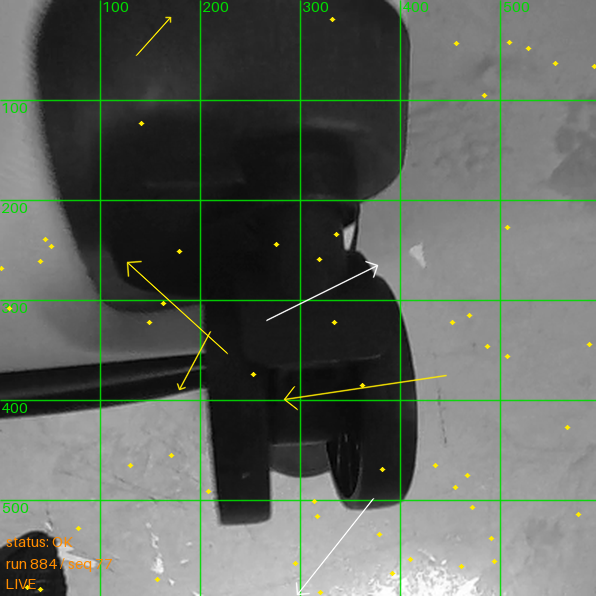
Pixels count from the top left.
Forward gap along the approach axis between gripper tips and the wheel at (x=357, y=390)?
3.2 centimeters.
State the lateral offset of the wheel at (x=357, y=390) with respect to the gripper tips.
Right 0.5 centimeters.
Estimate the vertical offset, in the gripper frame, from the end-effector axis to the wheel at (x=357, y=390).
Up 1.4 centimeters.
